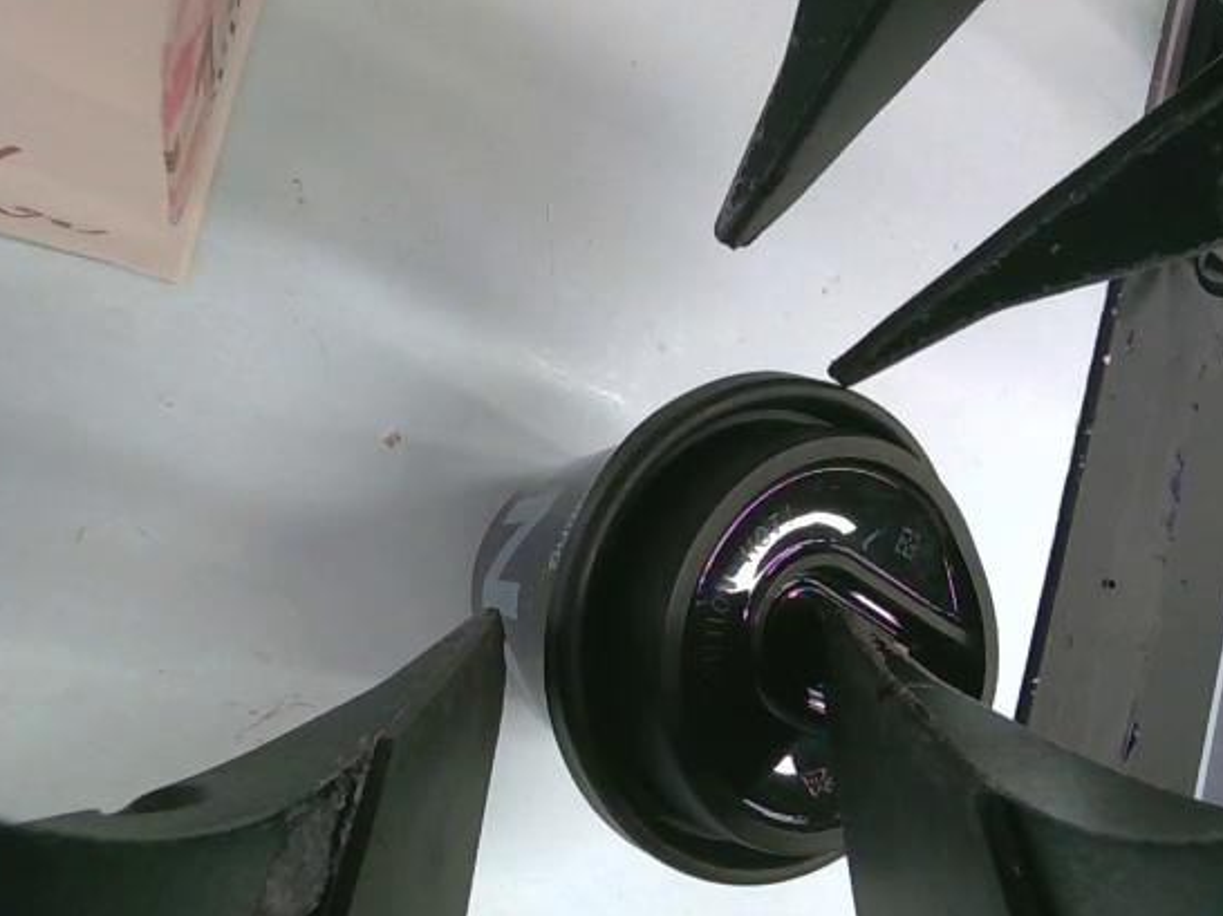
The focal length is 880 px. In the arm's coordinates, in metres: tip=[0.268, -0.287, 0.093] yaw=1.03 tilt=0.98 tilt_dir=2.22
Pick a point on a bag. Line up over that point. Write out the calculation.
Bag: pixel (86, 95)
Spot straight below the gripper: (657, 637)
Gap right in the image: about -0.080 m
Gap up in the image: about 0.072 m
Image right, in the arm's axes = (cos(yaw), sin(yaw)) = (cos(1.03), sin(1.03)) = (0.515, 0.857)
Image up, in the arm's axes = (-sin(yaw), cos(yaw)) = (-0.857, 0.515)
Move = gap right * image right + gap up * image up = -0.080 * (0.515, 0.857) + 0.072 * (-0.857, 0.515) = (-0.103, -0.031) m
New position = tip + move = (0.268, -0.287) + (-0.103, -0.031) = (0.165, -0.318) m
Distance to move = sqrt((-0.103)^2 + (-0.031)^2) = 0.108 m
Lined up already (within 0.02 m)? 0.108 >= 0.02, so no
